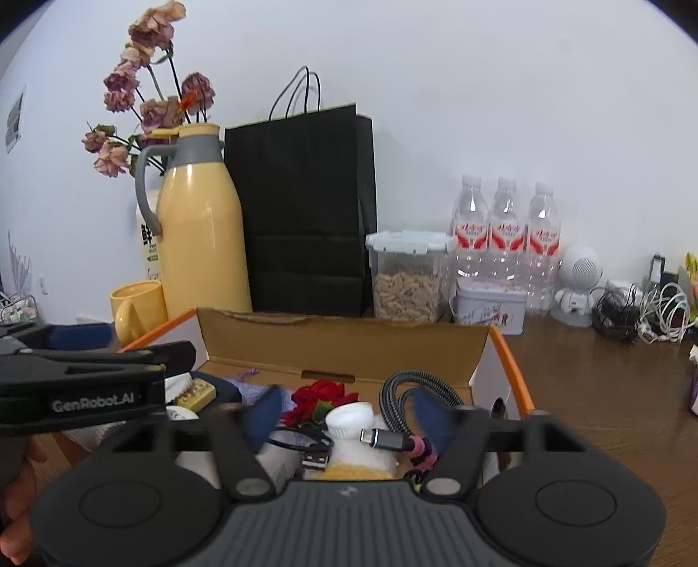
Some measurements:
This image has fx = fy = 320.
Prompt: How far away from the viewer does the spot at (217, 467) sit?
Options: 21 mm | 36 mm | 104 mm | 61 mm
Response: 61 mm

Prompt: What depth would a depth sensor at the camera report for the spot at (315, 410)?
Options: 201 mm | 49 mm | 126 mm | 78 mm
Response: 201 mm

Prompt: the camera and the spot at (350, 50) less than 1100 mm apart?
Options: Yes | No
Response: Yes

Prompt: I need the actual distance from the spot at (539, 162) to the spot at (217, 467), not the on-screen one.
Options: 596 mm | 196 mm | 342 mm
Response: 596 mm

Prompt: In terms of distance from the camera, does the spot at (217, 421) exceed the spot at (539, 162)?
Options: Yes | No
Response: No

Prompt: From the camera, how far is the spot at (127, 332)?
Options: 177 mm | 371 mm | 779 mm
Response: 371 mm

Prompt: Distance from the spot at (217, 421) to the spot at (350, 50)?
Options: 636 mm | 345 mm
Response: 636 mm

